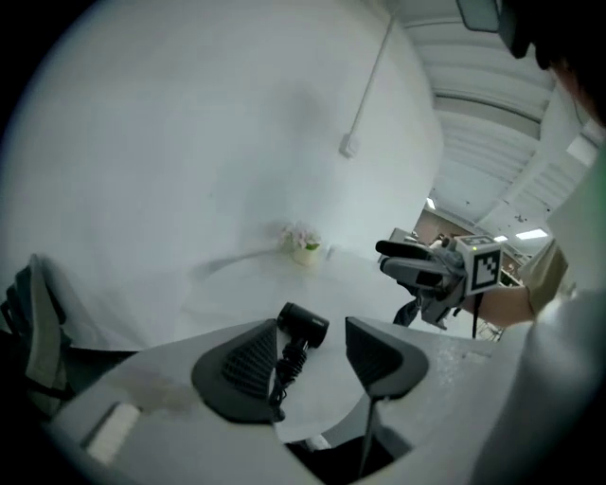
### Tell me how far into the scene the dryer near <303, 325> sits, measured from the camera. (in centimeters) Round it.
~29 centimeters

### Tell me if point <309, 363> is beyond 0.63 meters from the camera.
no

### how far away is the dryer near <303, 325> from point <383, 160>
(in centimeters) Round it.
~105 centimeters

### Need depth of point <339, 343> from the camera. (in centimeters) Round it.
~34 centimeters

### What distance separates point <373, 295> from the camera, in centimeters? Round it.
~62 centimeters

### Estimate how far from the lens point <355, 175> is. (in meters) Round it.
~0.74 meters

